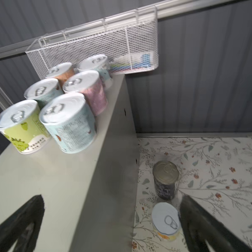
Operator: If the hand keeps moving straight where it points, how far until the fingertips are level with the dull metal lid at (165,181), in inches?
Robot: Roughly 8.9in ahead of the tips.
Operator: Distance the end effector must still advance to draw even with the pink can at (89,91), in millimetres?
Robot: 189mm or so.
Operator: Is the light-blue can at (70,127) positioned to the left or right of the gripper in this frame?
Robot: Left, judging by the image.
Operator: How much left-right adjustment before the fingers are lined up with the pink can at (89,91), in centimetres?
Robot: Maybe 3.6cm left.
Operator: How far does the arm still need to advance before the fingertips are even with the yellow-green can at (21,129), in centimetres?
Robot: Something like 14.0cm.
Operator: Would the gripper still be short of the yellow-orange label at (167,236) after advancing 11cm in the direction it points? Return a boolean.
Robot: true
